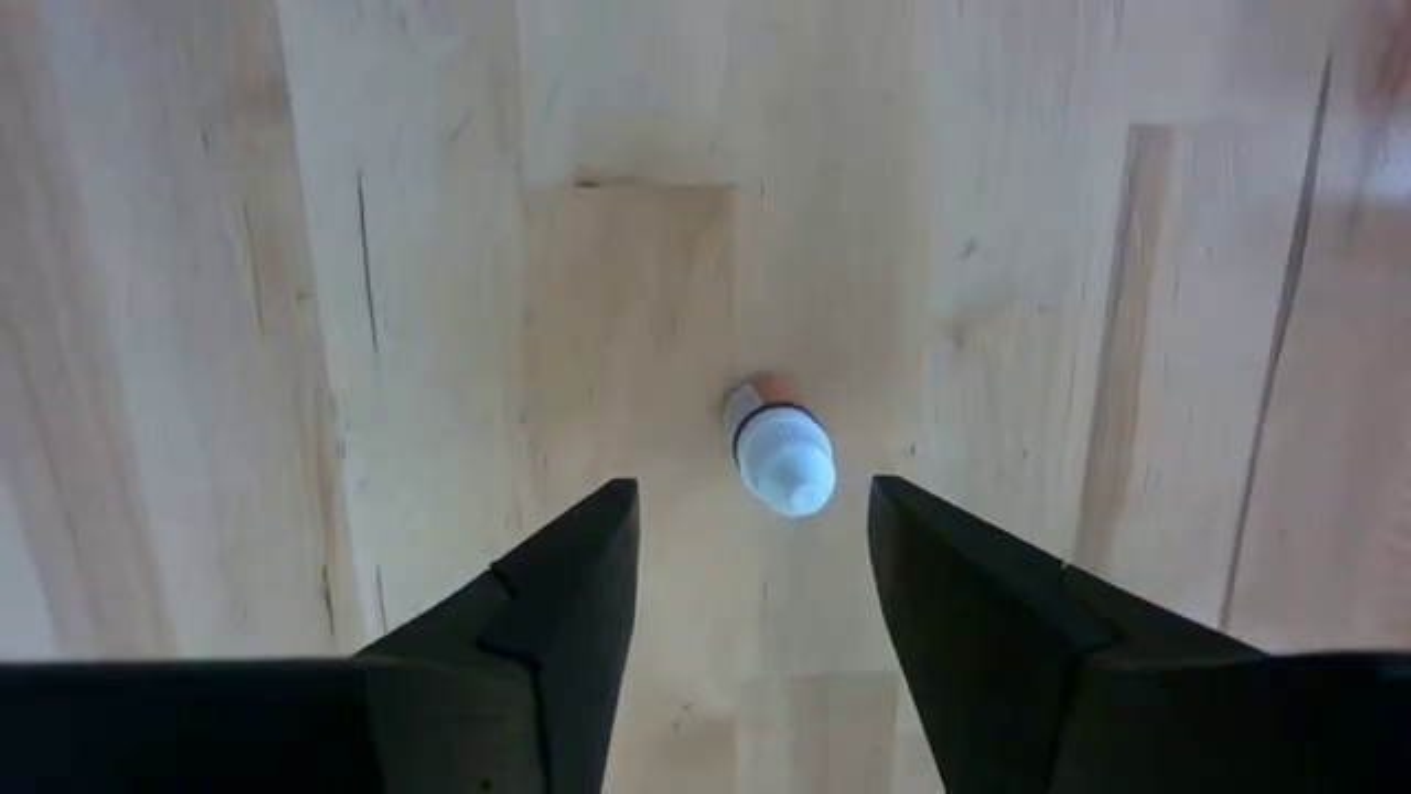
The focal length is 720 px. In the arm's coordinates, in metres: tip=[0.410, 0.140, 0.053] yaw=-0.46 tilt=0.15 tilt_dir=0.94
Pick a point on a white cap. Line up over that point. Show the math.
White cap: at (781, 448)
Going straight down, the gripper lands at: (756, 474)
Error right in the picture ≈ 0.004 m
Error up in the picture ≈ 0.004 m
Picture right, in the arm's axes = (cos(yaw), sin(yaw)) = (cos(-0.46), sin(-0.46)) = (0.896, -0.444)
Picture up, in the arm's axes = (-sin(yaw), cos(yaw)) = (0.444, 0.896)
Move = error right × picture right + error up × picture up = 0.004 × (0.896, -0.444) + 0.004 × (0.444, 0.896) = (0.005, 0.002) m
New position = tip + move = (0.410, 0.140) + (0.005, 0.002) = (0.415, 0.142) m
Distance to move = √(0.005² + 0.002²) = 0.005 m
Lined up already (within 0.02 m)? 0.005 < 0.02, so yes
